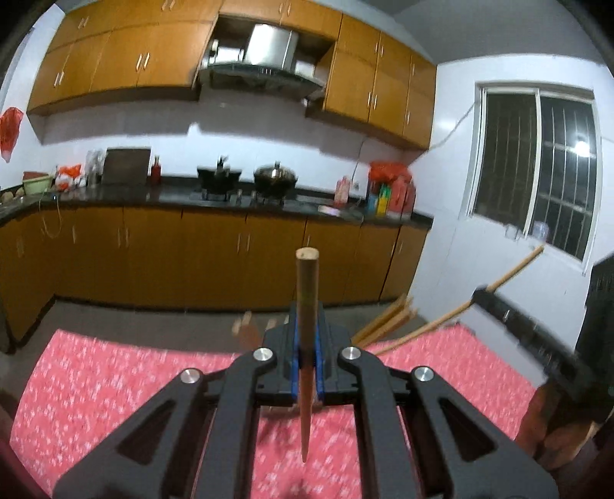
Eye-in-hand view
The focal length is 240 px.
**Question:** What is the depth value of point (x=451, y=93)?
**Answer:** About 149.3 cm.

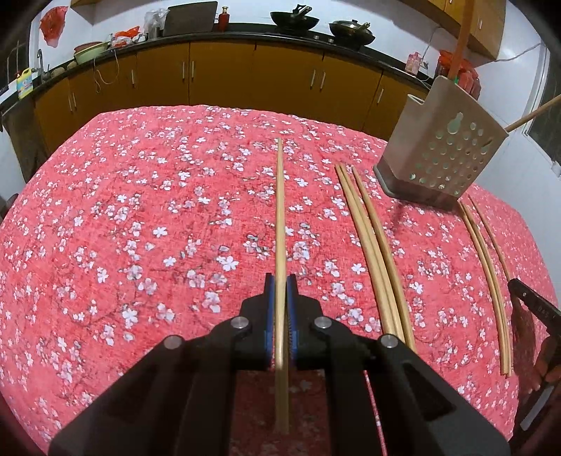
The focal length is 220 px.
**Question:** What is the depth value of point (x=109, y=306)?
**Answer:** About 9.6 cm.

